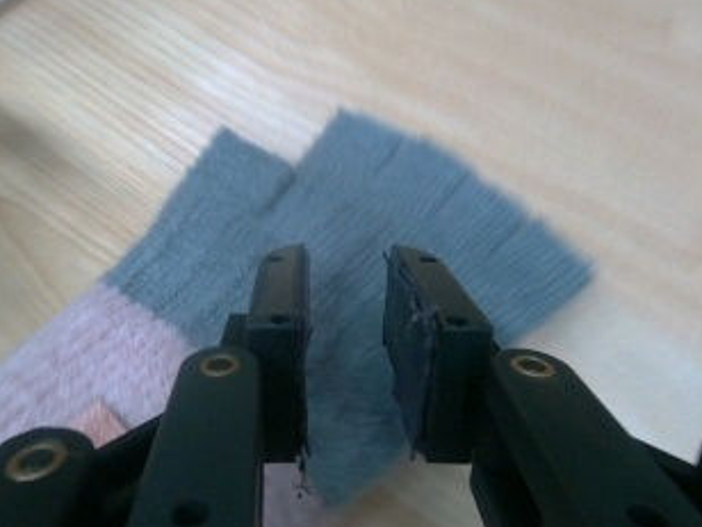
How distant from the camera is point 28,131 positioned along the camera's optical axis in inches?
7.14

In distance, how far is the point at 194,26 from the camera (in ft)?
0.678

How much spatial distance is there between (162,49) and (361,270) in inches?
5.36

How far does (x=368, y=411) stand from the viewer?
4.37 inches

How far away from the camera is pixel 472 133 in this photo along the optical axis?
7.47 inches

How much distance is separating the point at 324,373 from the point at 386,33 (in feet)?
0.500

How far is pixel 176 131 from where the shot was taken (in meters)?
0.184

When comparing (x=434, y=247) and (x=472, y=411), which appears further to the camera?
(x=434, y=247)

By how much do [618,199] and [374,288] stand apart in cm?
9.9

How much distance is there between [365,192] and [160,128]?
87 millimetres

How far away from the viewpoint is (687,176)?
18.6 cm

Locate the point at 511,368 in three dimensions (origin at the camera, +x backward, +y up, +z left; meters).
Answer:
(-0.071, -0.015, -0.022)

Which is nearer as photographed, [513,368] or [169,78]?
[513,368]

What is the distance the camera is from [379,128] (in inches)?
7.10

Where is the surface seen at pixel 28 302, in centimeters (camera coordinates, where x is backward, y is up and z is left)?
(-15.4, -1.3, 10.7)

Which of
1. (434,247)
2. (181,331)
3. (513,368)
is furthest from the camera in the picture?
(434,247)

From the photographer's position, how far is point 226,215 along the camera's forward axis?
151 mm

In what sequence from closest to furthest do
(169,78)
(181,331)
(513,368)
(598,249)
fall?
(513,368)
(181,331)
(598,249)
(169,78)

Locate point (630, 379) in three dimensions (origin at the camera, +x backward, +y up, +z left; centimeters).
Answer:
(-15.5, -3.5, -8.2)

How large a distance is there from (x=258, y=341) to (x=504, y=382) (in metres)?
0.034

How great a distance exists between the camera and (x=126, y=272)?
0.149m

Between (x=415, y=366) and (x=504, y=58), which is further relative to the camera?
(x=504, y=58)

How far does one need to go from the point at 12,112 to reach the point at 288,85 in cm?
11.1
